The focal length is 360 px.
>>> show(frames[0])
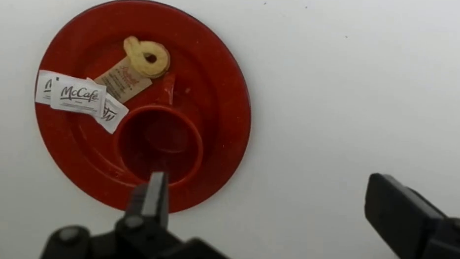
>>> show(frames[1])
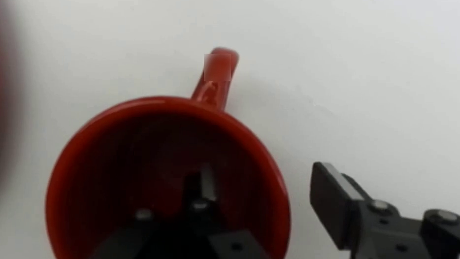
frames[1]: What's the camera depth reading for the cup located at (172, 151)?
206 millimeters
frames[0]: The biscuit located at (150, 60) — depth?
409 millimeters
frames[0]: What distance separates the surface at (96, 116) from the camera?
436 millimeters
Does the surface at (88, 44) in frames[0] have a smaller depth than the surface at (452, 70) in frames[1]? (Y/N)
N
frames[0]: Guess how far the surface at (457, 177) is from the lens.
435 millimeters
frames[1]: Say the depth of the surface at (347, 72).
209 millimeters
